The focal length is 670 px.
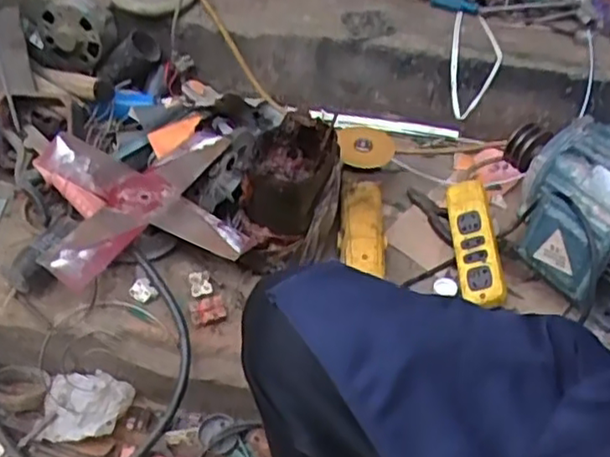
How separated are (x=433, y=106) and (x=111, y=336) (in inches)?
26.86

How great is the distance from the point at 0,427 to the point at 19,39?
0.681m

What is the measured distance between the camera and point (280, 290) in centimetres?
48.0

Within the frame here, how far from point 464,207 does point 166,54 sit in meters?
0.656

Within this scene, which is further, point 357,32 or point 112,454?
point 357,32

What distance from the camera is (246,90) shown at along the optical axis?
52.26 inches

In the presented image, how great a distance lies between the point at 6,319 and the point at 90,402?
0.546 ft

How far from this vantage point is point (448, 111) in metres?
1.204

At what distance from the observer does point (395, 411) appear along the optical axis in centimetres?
46.4

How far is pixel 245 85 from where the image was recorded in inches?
52.91

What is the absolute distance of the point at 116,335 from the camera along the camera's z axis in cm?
90.9

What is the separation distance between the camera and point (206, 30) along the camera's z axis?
1.319 m

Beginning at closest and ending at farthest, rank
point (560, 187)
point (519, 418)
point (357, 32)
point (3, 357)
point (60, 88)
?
point (519, 418)
point (560, 187)
point (3, 357)
point (60, 88)
point (357, 32)

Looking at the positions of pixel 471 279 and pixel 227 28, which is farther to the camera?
pixel 227 28

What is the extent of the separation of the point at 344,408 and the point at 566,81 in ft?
2.743

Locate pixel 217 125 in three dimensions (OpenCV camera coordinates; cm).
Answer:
(-15.6, -18.3, 120.0)

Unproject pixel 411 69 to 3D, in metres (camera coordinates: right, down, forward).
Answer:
(0.190, -0.284, 1.180)

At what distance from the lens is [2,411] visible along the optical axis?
0.932 m

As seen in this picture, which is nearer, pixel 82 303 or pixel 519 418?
pixel 519 418

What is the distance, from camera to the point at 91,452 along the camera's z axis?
910mm

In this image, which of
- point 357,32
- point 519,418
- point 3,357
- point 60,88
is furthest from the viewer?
point 357,32

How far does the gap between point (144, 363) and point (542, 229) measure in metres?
0.556

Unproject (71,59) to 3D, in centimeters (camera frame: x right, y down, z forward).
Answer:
(-44.1, -32.1, 128.8)
